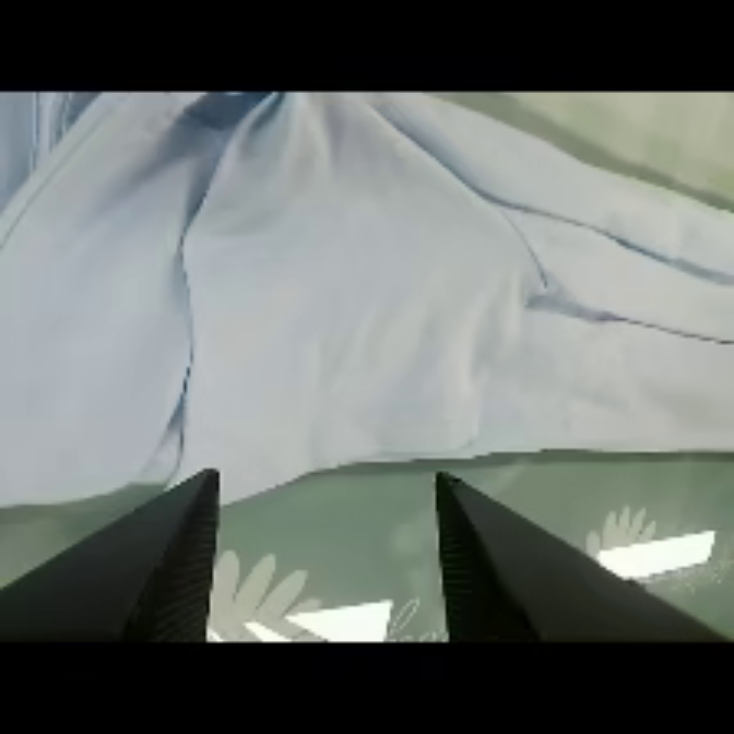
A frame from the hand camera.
1. I'm trying to figure out how much farther back the spot at [656, 352] is than the spot at [280, 381]. Any idea in mm? Number only.
186
2. How far is the spot at [512, 414] from me, looking through this camera in mm? Number only.
423
3. how far away is the spot at [358, 584] from the camera in this shot
Give it in mm. Number only.
376
4. Need depth of the spot at [319, 385] from the camera. Give it in mm. Number only.
333
5. So how much further back is the spot at [656, 312] than the spot at [276, 116], then in mm? Number only.
202
